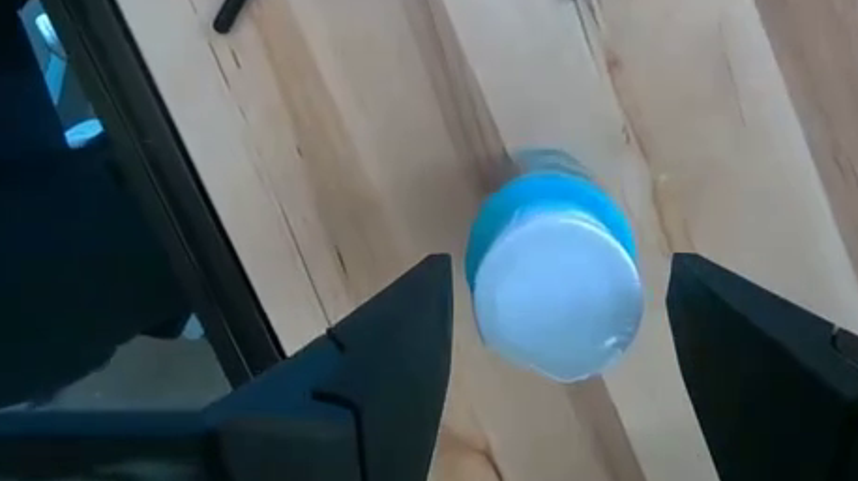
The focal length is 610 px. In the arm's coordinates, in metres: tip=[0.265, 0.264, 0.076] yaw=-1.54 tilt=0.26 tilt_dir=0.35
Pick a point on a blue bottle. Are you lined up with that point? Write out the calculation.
Blue bottle: at (549, 262)
Going straight down, the gripper lands at: (570, 272)
Gap right in the picture ≈ -0.004 m
Gap up in the picture ≈ 0.005 m
Picture right, in the arm's axes = (cos(yaw), sin(yaw)) = (cos(-1.54), sin(-1.54)) = (0.031, -1.000)
Picture up, in the arm's axes = (-sin(yaw), cos(yaw)) = (1.000, 0.031)
Move = gap right * picture right + gap up * picture up = -0.004 * (0.031, -1.000) + 0.005 * (1.000, 0.031) = (0.005, 0.004) m
Target = tip + move = (0.265, 0.264) + (0.005, 0.004) = (0.270, 0.268) m
Distance to move = sqrt(0.005^2 + 0.004^2) = 0.006 m
Lined up (within 0.02 m)? 0.006 < 0.02, so yes
